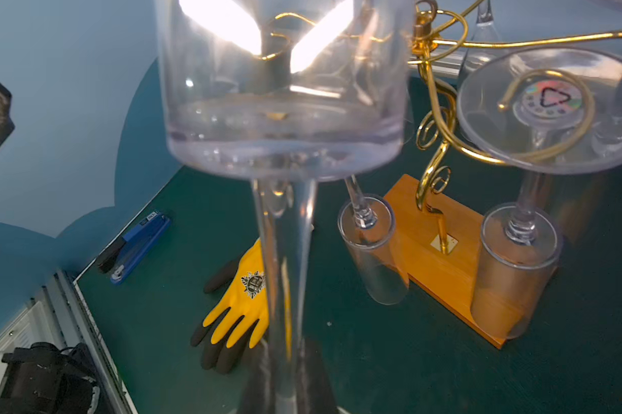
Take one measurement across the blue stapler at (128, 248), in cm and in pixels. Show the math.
Actual size ~ 15.7 cm
Edge pixels: (107, 274), (160, 212)
Size in pixels = sqrt((160 - 107)**2 + (274 - 212)**2) = 82 px
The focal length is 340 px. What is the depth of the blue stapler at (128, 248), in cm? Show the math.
Distance = focal length * actual size / size in pixels = 340 * 15.7 / 82 = 65.1 cm
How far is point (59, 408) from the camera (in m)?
0.470
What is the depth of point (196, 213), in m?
0.705
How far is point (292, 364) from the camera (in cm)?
8.6
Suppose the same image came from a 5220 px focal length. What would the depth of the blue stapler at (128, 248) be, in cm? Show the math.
Distance = focal length * actual size / size in pixels = 5220 * 15.7 / 82 = 999.4 cm
